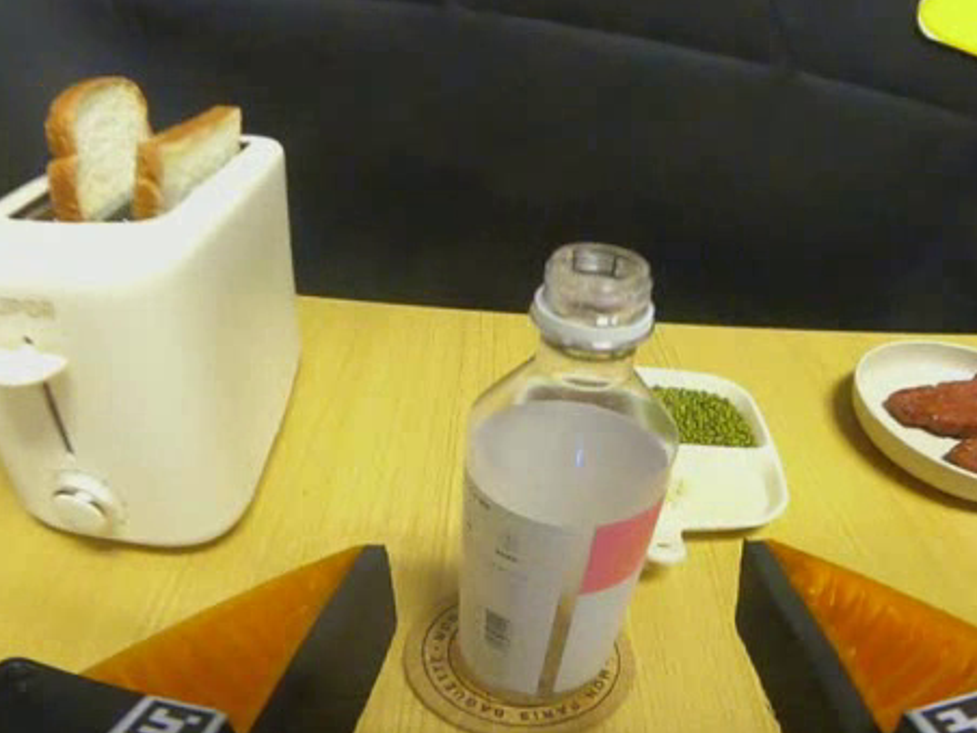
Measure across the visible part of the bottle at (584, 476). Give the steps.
Real size ≈ 5.4 cm
Edge pixels: (462, 468), (672, 482)
Size in the image = sqrt((672 - 462)^2 + (482 - 468)^2) = 210 px
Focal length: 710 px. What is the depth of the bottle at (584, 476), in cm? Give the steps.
Depth = focal length * real size / size in the image = 710 * 5.4 / 210 = 18.3 cm
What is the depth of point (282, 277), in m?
0.388
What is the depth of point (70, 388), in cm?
21.1
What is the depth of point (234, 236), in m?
0.292
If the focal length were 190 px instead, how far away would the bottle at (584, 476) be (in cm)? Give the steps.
Depth = focal length * real size / size in the image = 190 * 5.4 / 210 = 4.9 cm
